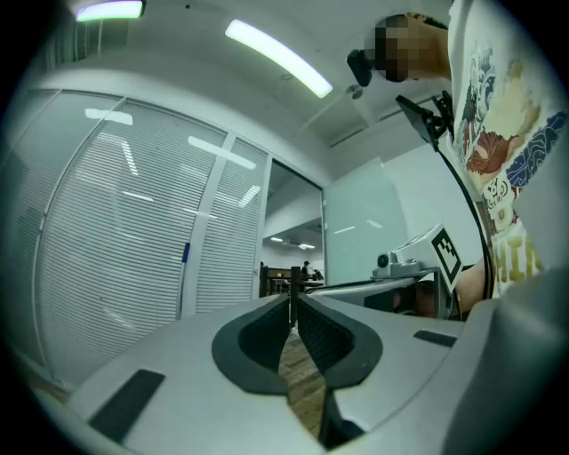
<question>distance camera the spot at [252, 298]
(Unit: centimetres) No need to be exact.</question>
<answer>About 95 centimetres.</answer>
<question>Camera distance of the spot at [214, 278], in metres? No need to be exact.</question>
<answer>About 0.82 metres.</answer>
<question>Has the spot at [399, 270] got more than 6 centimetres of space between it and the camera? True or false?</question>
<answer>True.</answer>
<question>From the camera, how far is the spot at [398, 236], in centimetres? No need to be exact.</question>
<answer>About 107 centimetres.</answer>
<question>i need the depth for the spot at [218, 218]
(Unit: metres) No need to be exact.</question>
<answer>About 0.94 metres.</answer>
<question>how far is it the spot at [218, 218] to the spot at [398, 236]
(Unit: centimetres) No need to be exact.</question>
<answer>About 160 centimetres.</answer>
